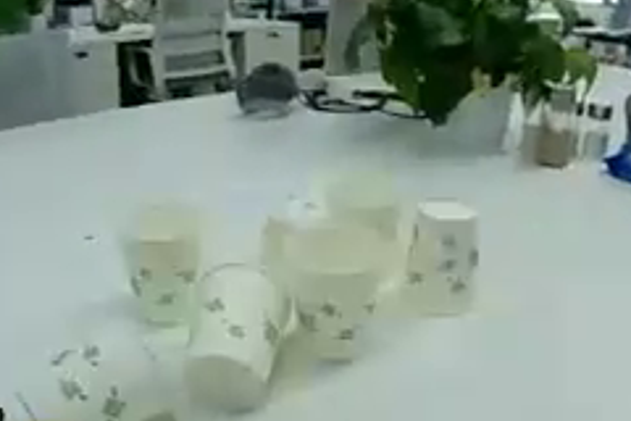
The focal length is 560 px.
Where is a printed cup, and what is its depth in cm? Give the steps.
Pixel: (445, 256)
Edge pixels: (408, 254), (479, 261)
Apparent size = √((479 - 408)² + (261 - 254)²) = 71 px
True size ≈ 6.0 cm
Depth = focal length × true size / apparent size = 560 × 6.0 / 71 = 47.3 cm
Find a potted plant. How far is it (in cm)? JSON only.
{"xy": [461, 38], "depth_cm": 76.1}
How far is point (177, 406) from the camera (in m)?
0.338
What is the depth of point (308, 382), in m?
0.367
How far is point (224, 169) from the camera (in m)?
0.803
